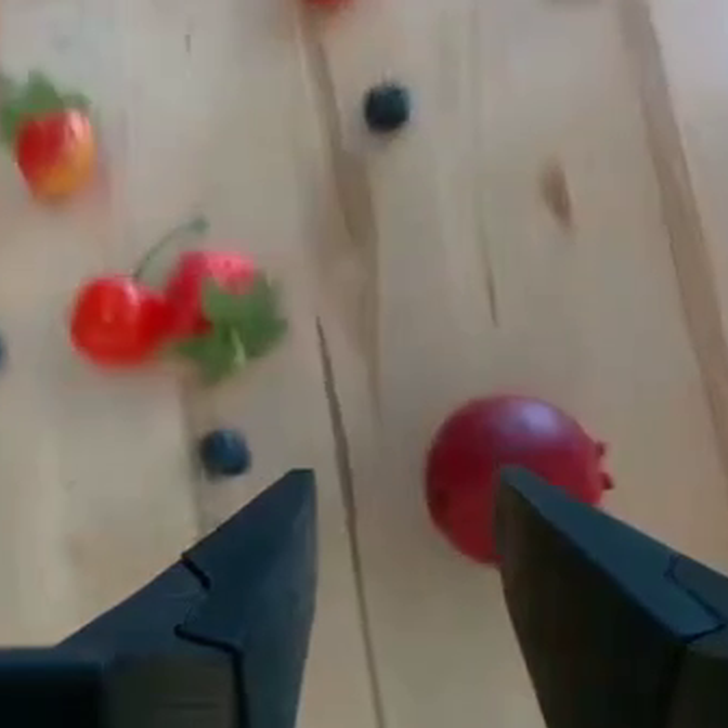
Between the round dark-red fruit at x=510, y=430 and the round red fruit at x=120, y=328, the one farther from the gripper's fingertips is the round red fruit.
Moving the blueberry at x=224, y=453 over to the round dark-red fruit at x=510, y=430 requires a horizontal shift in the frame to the right.
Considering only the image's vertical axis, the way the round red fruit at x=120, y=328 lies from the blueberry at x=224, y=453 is up.
